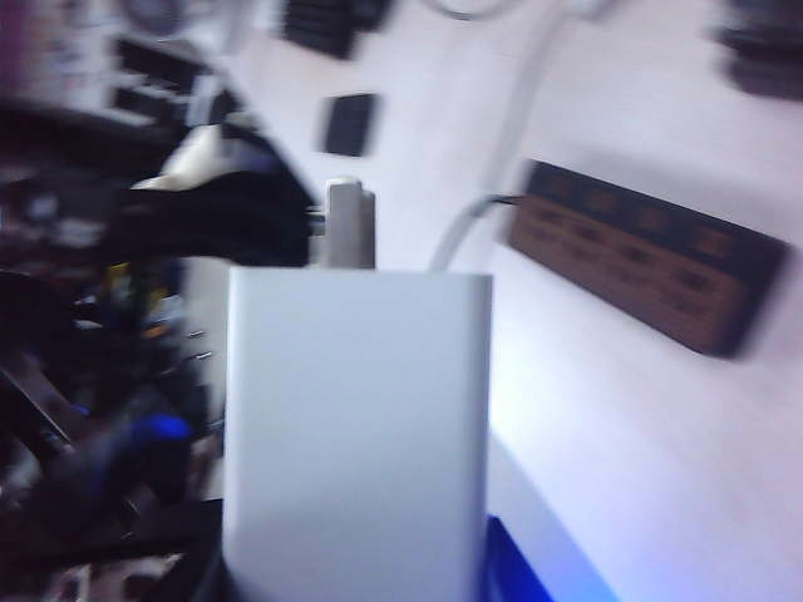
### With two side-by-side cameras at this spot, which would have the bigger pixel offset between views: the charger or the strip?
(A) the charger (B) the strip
(A)

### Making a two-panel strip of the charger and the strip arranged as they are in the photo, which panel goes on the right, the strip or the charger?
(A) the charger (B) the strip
(B)

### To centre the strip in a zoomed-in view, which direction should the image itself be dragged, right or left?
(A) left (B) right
(A)

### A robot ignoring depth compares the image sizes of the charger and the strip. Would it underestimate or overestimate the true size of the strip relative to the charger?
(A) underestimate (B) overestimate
(A)

